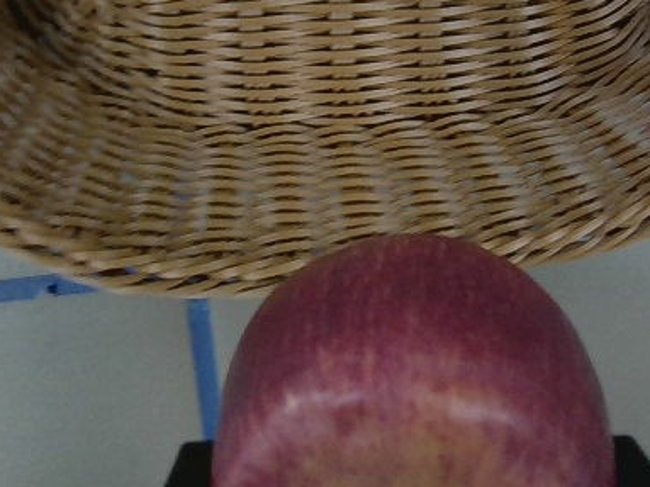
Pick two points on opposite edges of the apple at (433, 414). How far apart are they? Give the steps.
True span: about 6.4 cm
Opposite edges: (221, 414), (606, 414)
Span in the image = 606 - 221 = 385 px
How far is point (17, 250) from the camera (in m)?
0.250
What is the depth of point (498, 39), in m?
0.310
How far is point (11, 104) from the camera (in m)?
0.269
